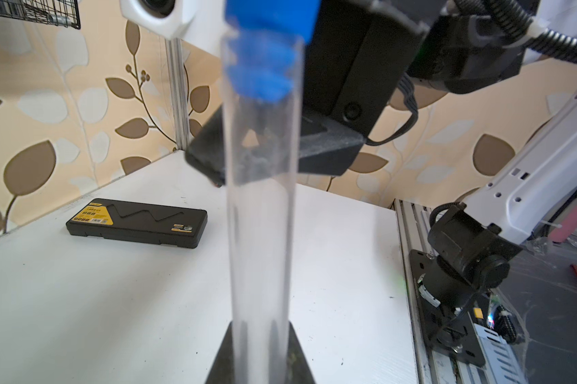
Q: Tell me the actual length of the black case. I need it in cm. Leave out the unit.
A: 25
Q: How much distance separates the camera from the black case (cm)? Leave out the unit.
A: 44
